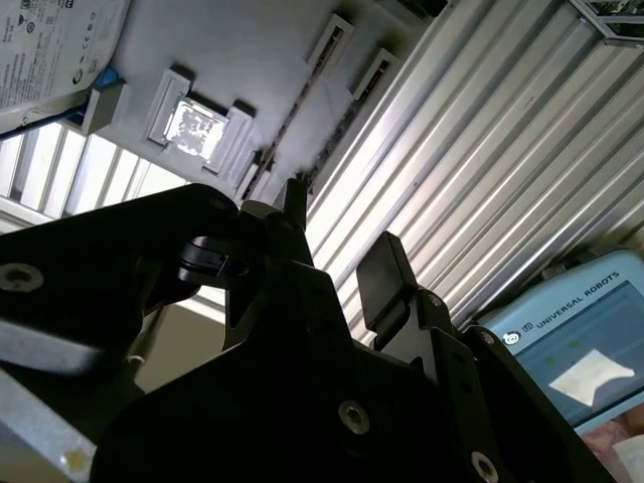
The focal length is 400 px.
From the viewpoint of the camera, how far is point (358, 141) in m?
0.305

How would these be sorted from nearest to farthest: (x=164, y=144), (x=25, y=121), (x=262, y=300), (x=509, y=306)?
(x=262, y=300)
(x=25, y=121)
(x=164, y=144)
(x=509, y=306)

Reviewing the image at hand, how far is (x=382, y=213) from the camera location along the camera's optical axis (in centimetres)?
33.9

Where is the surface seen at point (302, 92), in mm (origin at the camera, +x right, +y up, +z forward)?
(-13, 105, 280)

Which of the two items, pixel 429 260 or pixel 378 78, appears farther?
pixel 429 260

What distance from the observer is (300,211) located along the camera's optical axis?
13.2 centimetres

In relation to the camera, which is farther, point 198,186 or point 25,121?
point 25,121

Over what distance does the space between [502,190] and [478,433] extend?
299mm

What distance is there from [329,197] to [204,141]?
0.107 meters

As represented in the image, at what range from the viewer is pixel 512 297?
1.289 ft

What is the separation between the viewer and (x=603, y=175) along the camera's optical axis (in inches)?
12.90

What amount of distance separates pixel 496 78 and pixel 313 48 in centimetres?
13.4

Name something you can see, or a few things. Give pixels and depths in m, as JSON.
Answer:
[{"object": "teach pendant", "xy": [578, 348], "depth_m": 0.384}]

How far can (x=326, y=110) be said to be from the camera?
287mm

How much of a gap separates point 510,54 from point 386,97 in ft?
0.296

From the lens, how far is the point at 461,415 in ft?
0.237

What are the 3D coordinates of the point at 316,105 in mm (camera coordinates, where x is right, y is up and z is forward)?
(-3, 97, 285)

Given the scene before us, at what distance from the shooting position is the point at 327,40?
24.7 cm
